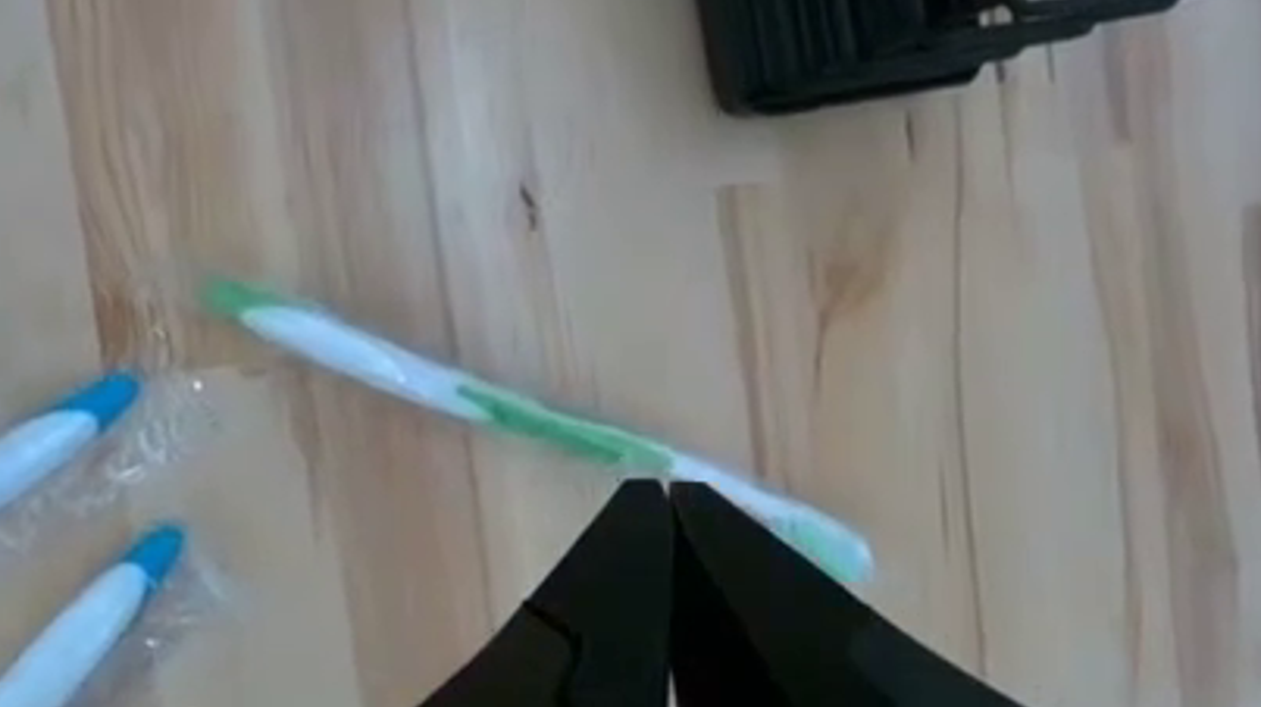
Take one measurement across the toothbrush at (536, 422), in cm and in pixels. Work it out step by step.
Actual size ≈ 19.0 cm
Endpoints: (209, 287), (871, 561)
Size in the image = √((871 - 209)² + (561 - 287)²) = 716 px
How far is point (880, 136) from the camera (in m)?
0.291
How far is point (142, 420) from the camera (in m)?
0.224
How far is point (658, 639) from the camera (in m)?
0.070
